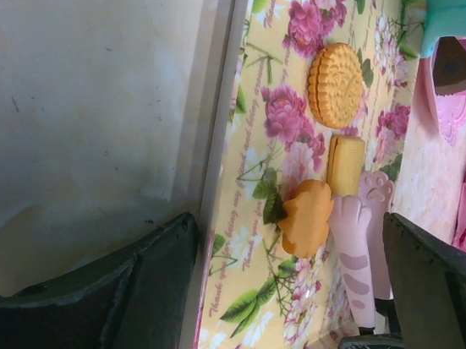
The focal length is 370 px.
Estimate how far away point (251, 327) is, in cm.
19.3
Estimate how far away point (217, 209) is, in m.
0.159
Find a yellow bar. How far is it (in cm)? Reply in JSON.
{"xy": [346, 165], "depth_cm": 23.4}
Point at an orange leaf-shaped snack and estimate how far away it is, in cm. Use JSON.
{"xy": [306, 217], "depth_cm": 19.4}
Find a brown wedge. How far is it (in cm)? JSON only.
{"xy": [456, 65], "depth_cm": 39.0}
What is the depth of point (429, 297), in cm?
9.8
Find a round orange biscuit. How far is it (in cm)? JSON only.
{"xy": [337, 84], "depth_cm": 20.3}
